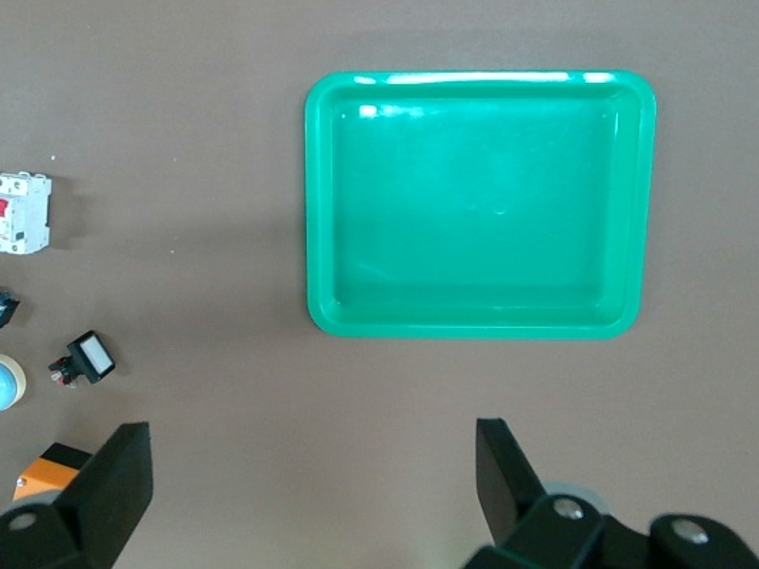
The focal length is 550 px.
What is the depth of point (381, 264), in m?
0.580
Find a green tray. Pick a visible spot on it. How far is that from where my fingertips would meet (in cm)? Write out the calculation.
Where the fingertips would meet: at (313, 430), depth ~ 16.4 cm
Green tray: at (478, 198), depth ~ 56.4 cm
Ahead = object depth - fingertip depth = 56.4 - 16.4 = 40.0 cm
Right of the fingertips ~ 14.2 cm
Down from the fingertips ~ -9.0 cm
Straight-line distance = sqrt(ahead**2 + right**2 + down**2) = sqrt(40.0**2 + 14.2**2 + (-9.0)**2) = 43.4 cm
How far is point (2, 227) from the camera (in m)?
0.526
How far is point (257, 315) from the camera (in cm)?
59.5
